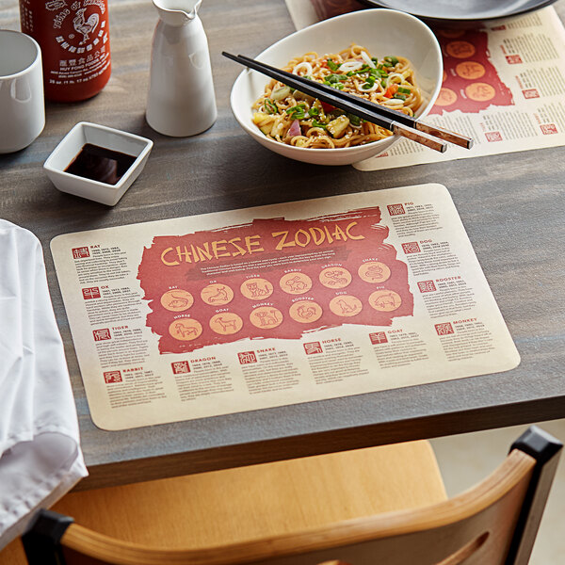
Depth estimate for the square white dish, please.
Roughly 111.8 centimeters
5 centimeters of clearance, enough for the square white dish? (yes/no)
No
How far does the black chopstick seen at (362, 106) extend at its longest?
Roughly 23.5 centimeters
